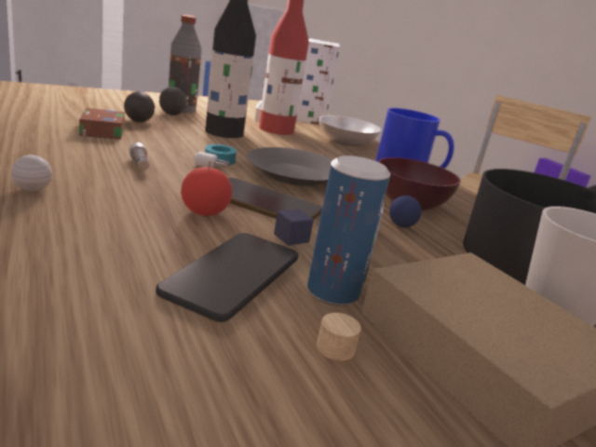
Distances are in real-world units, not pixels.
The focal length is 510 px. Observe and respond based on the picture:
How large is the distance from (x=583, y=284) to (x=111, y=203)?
50.9 centimetres

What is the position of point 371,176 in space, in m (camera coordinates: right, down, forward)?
(0.062, -0.040, 0.429)

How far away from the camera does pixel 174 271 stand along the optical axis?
49.1 cm

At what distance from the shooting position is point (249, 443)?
1.044 ft

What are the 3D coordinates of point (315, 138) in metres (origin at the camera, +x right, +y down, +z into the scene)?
(0.036, -0.179, 1.072)

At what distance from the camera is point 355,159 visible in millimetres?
460

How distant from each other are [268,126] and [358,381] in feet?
2.419

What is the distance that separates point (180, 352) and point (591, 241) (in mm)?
358

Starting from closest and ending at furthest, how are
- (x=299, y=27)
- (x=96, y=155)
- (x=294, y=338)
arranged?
(x=294, y=338)
(x=96, y=155)
(x=299, y=27)

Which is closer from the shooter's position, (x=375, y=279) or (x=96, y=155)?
(x=375, y=279)

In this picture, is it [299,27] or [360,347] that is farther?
[299,27]

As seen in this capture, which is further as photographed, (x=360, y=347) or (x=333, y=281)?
(x=333, y=281)

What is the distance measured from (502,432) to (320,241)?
209 mm

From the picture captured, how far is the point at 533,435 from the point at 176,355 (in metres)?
0.253

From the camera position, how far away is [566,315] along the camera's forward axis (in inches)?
17.23

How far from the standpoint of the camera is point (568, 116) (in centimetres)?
229.9

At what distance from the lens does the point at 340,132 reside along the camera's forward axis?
1018mm

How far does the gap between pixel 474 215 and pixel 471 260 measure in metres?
0.147

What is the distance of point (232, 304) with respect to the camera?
1.445 feet

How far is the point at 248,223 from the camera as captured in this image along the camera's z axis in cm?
62.0

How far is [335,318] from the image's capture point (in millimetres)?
419

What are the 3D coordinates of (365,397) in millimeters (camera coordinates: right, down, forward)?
(50, 128, 374)

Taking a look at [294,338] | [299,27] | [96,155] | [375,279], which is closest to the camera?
[294,338]
